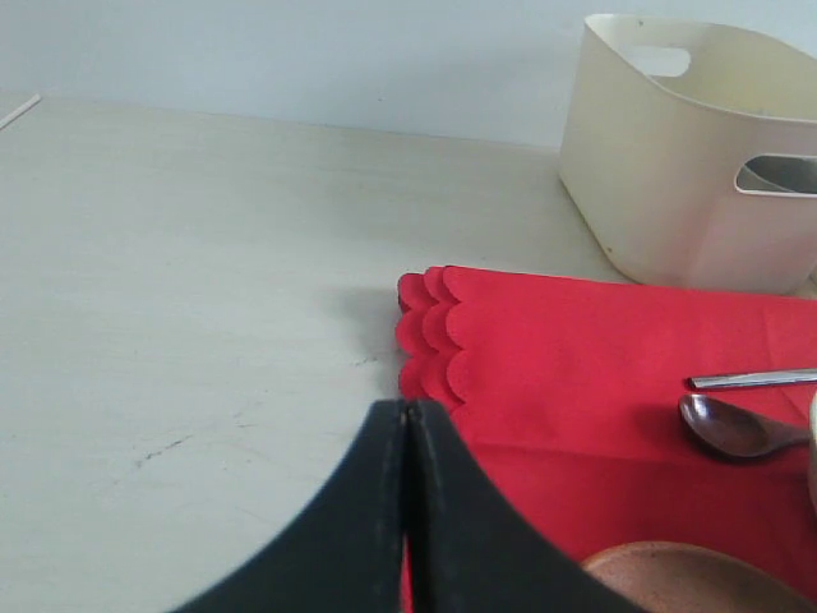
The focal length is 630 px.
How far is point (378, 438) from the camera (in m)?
0.098
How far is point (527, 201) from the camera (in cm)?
57.7
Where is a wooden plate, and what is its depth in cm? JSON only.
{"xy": [668, 577], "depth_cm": 27.7}
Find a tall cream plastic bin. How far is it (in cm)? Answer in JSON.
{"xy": [656, 147], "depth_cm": 42.5}
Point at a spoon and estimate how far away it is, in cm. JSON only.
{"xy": [738, 433], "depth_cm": 34.8}
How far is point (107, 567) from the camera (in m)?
0.269
